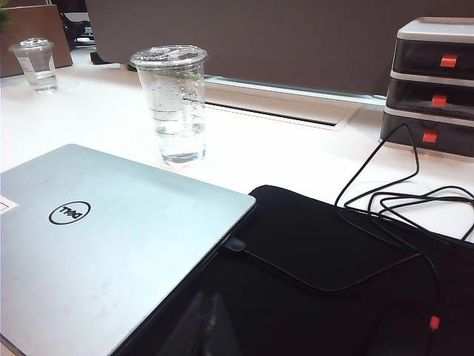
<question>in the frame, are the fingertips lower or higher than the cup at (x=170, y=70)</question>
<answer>lower</answer>
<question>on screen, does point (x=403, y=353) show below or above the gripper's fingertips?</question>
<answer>below</answer>
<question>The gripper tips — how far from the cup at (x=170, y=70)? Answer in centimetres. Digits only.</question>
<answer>34.2</answer>
